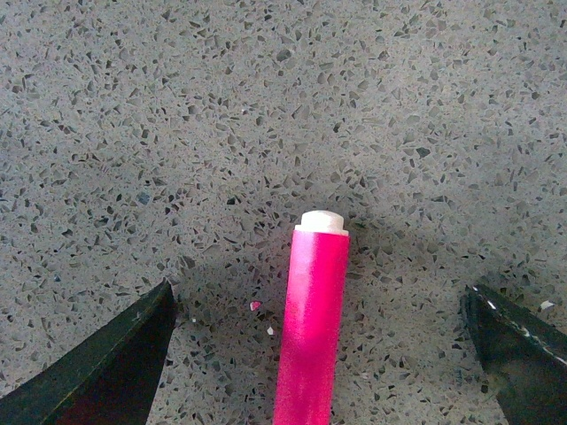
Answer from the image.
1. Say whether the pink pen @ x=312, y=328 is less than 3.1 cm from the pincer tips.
Yep.
